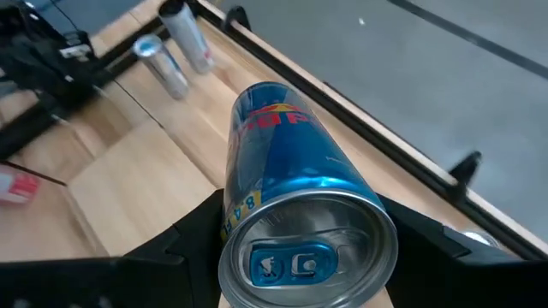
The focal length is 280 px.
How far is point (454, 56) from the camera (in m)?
1.59
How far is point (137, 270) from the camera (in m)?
0.04
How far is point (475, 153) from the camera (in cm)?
43.8
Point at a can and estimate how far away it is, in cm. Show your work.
Pixel: (309, 256)
Edges: (225, 194), (377, 196)
Span in the image = sqrt((377 - 225)^2 + (196 - 194)^2) = 152 px
True span: about 4.4 cm
Distance = focal length * true span / span in the image = 280 * 4.4 / 152 = 8.1 cm
